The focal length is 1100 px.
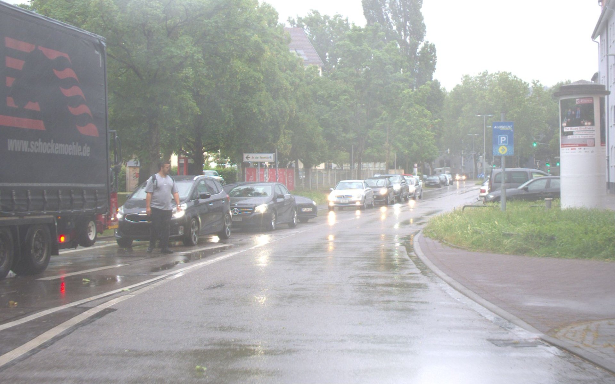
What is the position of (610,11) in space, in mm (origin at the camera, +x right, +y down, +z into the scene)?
(2656, -1534, 9570)

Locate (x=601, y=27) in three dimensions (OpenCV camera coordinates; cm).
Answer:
(260, -140, 961)

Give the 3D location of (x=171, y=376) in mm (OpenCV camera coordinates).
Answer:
(-993, 1389, 8142)

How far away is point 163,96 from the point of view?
1313 inches

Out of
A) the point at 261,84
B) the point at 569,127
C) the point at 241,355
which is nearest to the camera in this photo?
the point at 241,355

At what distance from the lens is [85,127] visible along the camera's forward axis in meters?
18.6

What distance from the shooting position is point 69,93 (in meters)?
18.0

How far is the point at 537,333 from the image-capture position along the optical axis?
9.66 metres

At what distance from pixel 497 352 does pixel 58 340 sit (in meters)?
3.93

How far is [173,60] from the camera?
3258cm

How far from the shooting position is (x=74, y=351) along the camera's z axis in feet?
30.2

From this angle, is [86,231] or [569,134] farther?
[86,231]

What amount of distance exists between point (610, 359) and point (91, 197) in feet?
37.1

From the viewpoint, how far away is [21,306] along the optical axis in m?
12.6

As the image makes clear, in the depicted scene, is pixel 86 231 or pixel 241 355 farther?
pixel 86 231

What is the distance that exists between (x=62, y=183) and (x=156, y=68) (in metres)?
16.2

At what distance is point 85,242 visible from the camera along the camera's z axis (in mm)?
19562

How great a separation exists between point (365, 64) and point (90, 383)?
212ft

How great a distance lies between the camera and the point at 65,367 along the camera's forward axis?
853 cm

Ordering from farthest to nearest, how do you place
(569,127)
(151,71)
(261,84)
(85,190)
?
(261,84)
(151,71)
(85,190)
(569,127)

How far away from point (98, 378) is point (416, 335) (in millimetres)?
3693

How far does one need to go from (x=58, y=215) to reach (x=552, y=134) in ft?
32.7

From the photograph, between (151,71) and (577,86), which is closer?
(577,86)
